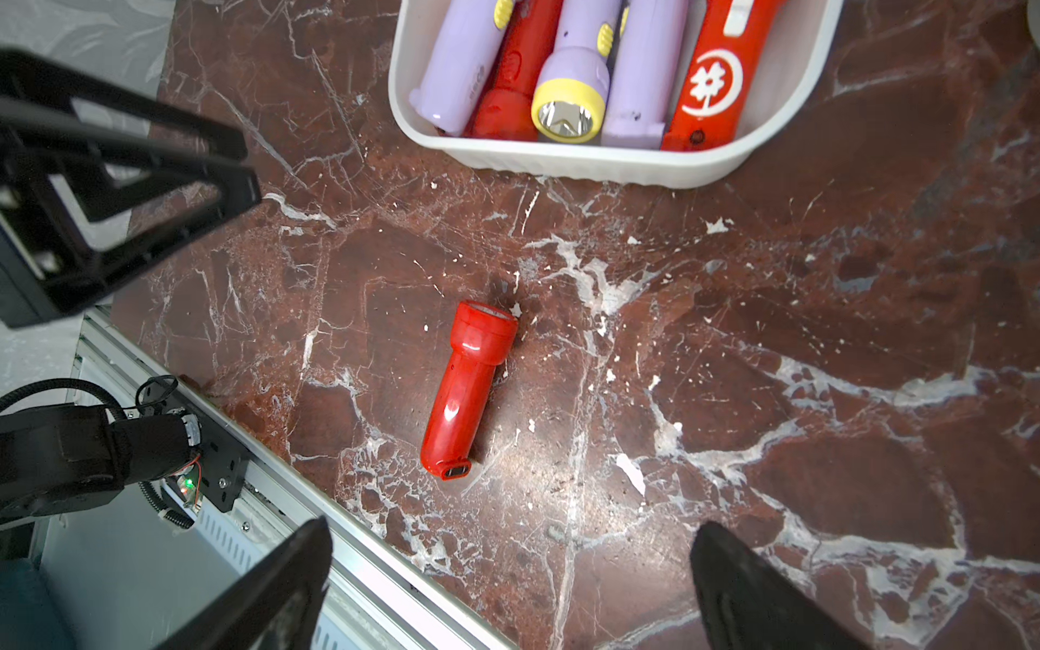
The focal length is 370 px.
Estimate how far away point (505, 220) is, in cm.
28.7
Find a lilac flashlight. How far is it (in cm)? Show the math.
Position in the image: (446, 96)
Edges: (434, 46), (489, 71)
Span in the image = sqrt((489 - 434)^2 + (71 - 46)^2) = 60 px
Real span: about 3.8 cm
Depth = focal length * real span / span in the image = 370 * 3.8 / 60 = 23.4 cm
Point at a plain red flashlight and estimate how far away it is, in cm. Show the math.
Position in the image: (485, 326)
Edges: (434, 475), (491, 307)
Span in the image = sqrt((491 - 434)^2 + (475 - 307)^2) = 177 px
Real span: about 12.0 cm
Depth = focal length * real span / span in the image = 370 * 12.0 / 177 = 25.1 cm
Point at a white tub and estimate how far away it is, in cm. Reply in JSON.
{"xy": [593, 156], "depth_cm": 19.5}
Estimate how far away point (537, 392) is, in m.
0.27
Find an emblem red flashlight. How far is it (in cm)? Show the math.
Position in the image: (720, 71)
Edges: (690, 64), (750, 84)
Span in the image = sqrt((750 - 690)^2 + (84 - 64)^2) = 63 px
Real span: about 3.4 cm
Depth = focal length * real span / span in the image = 370 * 3.4 / 63 = 20.0 cm
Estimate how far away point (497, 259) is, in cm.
28.9
